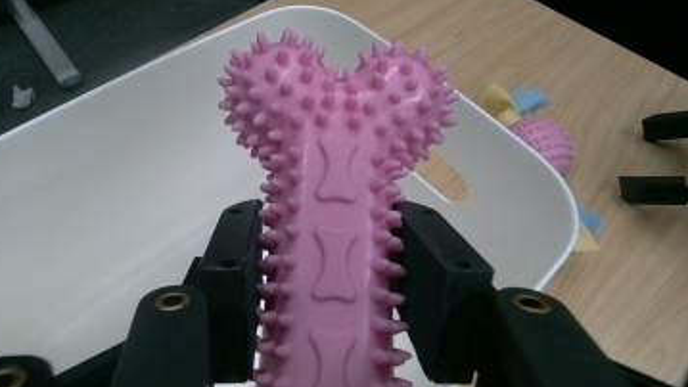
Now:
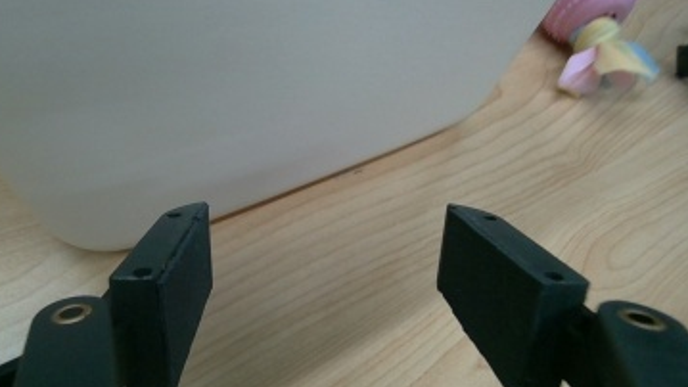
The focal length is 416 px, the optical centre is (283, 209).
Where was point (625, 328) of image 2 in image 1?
on the gripper
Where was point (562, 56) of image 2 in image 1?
hidden
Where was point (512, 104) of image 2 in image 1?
hidden
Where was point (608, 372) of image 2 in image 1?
on the gripper
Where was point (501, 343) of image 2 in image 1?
on the gripper
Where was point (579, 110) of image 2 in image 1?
hidden
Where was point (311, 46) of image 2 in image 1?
out of view
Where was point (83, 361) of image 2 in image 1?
on the gripper
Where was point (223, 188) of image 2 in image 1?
out of view
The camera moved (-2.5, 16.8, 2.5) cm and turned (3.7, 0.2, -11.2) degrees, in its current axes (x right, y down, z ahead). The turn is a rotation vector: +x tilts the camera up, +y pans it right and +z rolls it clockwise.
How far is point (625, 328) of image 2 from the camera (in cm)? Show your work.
In image 1: it moves with the camera, so can't triangulate
Estimated depth: about 6.2 cm
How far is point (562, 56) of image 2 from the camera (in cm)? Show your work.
In image 1: hidden, so can't triangulate
Estimated depth: about 30.6 cm
